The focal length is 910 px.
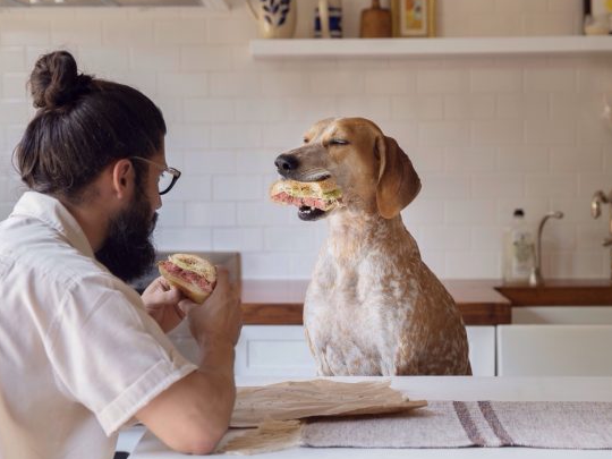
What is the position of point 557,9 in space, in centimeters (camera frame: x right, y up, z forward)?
(101, 89, 369)

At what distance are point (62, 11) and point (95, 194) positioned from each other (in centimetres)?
250

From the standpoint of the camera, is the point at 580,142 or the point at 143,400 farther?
the point at 580,142

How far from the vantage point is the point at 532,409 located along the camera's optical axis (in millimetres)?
1377

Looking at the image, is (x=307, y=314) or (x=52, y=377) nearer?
(x=52, y=377)

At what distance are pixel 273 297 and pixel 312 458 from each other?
199 cm

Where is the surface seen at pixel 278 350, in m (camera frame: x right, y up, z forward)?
(-0.09, -0.40, 3.01)

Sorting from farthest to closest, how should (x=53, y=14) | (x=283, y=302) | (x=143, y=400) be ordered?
(x=53, y=14) → (x=283, y=302) → (x=143, y=400)

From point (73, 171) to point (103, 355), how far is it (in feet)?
1.12

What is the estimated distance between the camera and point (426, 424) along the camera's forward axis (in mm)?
1292

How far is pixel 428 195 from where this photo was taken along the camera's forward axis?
3735mm

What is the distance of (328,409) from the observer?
1327mm

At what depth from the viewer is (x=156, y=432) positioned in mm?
1179

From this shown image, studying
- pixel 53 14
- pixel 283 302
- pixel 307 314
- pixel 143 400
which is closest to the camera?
pixel 143 400

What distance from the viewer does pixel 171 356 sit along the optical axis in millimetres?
1172

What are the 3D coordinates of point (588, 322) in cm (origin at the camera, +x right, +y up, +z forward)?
(103, -34, 335)

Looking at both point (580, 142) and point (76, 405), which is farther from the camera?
point (580, 142)

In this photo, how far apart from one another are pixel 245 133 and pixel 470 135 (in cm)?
92

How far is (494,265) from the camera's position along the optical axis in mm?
3757

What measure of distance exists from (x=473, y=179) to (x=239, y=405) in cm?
249

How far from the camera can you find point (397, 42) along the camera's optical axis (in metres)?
3.42

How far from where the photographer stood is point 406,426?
1.28 m

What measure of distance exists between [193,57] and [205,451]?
273cm
